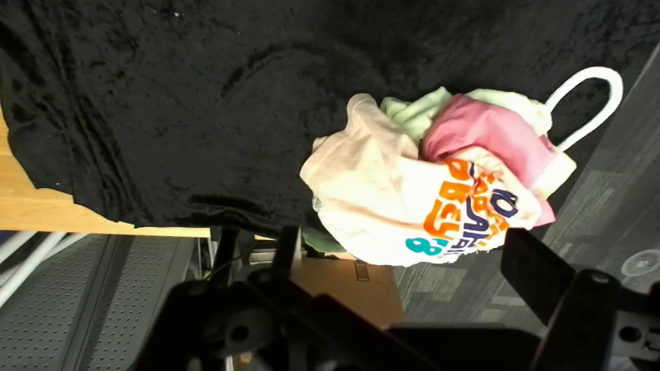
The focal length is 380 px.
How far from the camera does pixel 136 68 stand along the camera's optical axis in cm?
49.9

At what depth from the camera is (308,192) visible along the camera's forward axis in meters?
0.631

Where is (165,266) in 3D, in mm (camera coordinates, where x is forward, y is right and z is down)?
(1395, -613, 290)

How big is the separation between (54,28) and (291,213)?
1.332ft

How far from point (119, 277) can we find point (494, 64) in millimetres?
1334

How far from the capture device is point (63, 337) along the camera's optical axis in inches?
41.76

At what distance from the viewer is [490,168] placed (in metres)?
0.504

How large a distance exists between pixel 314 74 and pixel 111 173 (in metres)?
0.342

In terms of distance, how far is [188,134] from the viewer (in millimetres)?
558

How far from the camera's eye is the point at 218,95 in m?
0.525

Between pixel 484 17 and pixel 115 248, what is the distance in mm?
1355

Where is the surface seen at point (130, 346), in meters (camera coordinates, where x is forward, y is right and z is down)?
(1.141, -0.607, 0.478)

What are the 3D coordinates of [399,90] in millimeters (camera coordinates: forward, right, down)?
(537, 97, -138)

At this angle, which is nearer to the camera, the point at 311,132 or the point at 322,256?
the point at 311,132

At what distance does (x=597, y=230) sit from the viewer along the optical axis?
6.711 feet

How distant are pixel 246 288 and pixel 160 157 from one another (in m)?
0.529

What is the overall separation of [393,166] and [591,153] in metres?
0.369

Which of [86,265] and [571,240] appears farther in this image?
[571,240]

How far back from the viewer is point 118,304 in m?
1.233

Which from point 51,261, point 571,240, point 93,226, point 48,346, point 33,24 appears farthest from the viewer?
point 571,240

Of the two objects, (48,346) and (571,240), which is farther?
(571,240)

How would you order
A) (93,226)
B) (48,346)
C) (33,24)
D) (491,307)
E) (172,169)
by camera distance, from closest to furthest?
(33,24) → (172,169) → (93,226) → (48,346) → (491,307)

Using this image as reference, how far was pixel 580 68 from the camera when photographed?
535 mm
